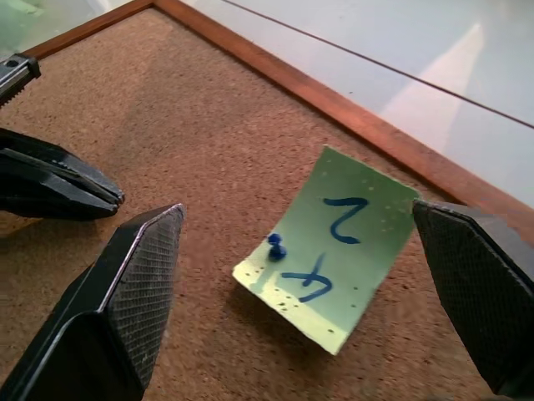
The width of the green note @ (x=321, y=287) is 7 centimetres.
In this image, the depth of the green note @ (x=321, y=287) is roughly 13 centimetres.
Along the camera's viewing axis, the blue pushpin @ (x=277, y=254) is 14 centimetres out.
